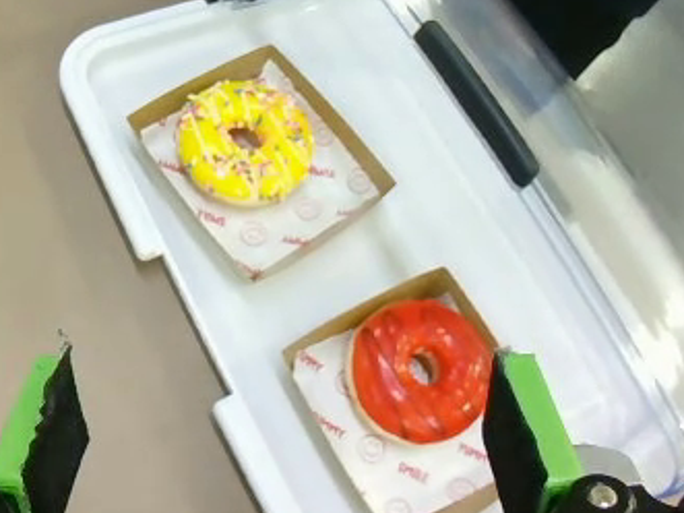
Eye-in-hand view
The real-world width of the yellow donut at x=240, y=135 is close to 3.7 inches.
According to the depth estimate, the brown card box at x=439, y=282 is 18.9 inches from the camera.
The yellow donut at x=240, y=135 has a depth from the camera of 20.0 inches.
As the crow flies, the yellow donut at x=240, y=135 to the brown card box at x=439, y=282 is 6.5 inches.
